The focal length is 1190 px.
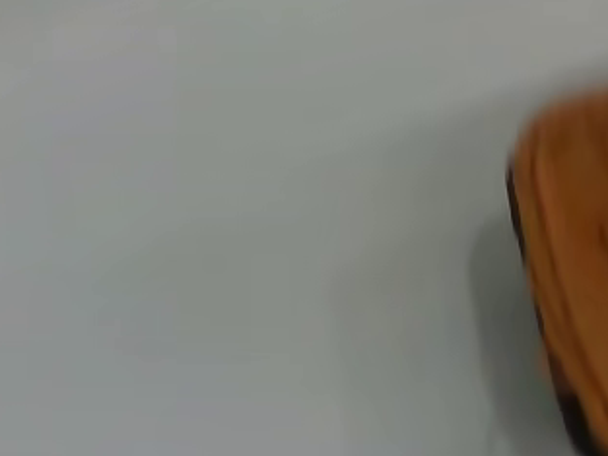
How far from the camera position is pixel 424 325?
2.204 ft

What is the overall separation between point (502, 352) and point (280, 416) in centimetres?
12.9

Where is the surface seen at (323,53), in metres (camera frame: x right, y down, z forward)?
(0.012, -0.111, 0.765)

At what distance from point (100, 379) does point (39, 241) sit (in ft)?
0.32

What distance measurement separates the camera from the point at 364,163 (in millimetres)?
724

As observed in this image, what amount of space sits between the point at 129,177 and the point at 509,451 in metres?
0.28

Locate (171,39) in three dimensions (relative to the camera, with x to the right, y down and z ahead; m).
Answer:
(-0.085, -0.121, 0.777)

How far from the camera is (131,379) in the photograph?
664mm

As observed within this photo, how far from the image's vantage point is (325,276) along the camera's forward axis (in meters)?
0.69

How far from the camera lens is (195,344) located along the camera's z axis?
67.2 centimetres

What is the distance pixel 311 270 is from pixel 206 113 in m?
0.13

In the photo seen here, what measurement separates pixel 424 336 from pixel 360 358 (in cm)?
3.9

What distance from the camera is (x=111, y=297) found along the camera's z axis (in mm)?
689

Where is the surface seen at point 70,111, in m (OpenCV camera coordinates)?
(-0.146, -0.073, 0.752)

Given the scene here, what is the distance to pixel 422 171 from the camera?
719 mm

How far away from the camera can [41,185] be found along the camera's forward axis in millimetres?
727

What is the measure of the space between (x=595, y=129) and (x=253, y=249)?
20.8 centimetres

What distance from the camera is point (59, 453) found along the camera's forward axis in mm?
646
